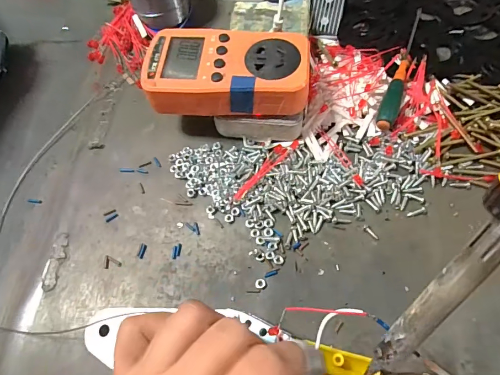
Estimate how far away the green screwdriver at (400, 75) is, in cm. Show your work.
Opposite edges: (421, 9), (377, 126)
Physical size parallel to the image plane ~ 11.6 cm
Apparent size = sqrt((421 - 377)**2 + (126 - 9)**2) = 125 px
Focal length ~ 350 px
Distance = focal length * physical size / apparent size = 350 * 11.6 / 125 = 32.5 cm
